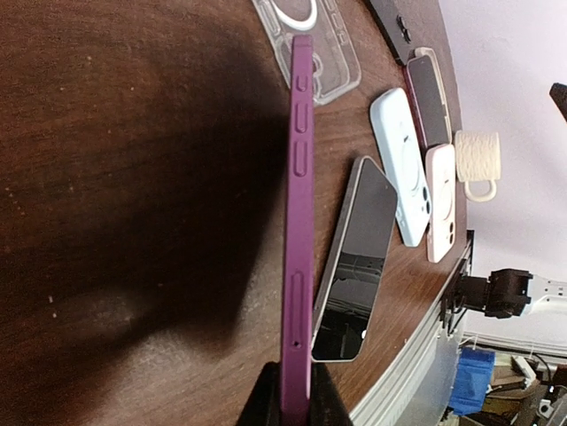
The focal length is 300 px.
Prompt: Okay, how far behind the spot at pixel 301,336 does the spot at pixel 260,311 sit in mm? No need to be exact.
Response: 78 millimetres

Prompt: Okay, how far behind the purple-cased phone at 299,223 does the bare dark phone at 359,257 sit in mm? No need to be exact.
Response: 128 millimetres

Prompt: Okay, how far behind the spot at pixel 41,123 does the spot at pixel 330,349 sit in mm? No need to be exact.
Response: 115 millimetres

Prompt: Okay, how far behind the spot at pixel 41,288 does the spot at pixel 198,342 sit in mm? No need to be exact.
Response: 47 millimetres

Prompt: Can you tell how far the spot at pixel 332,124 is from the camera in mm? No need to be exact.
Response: 189 millimetres

